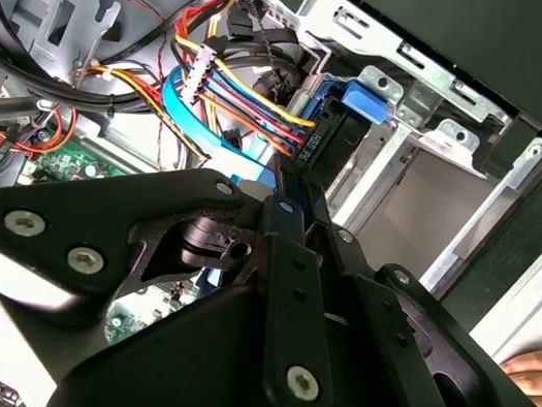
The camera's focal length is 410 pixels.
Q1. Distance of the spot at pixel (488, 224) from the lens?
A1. I'd say 6.1 inches.

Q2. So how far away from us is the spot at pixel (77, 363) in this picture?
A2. 2.5 inches from the camera.

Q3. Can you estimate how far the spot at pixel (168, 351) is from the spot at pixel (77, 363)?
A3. Somewhere around 0.6 inches.

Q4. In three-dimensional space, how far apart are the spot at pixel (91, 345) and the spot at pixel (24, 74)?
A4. Estimated: 7.8 inches.

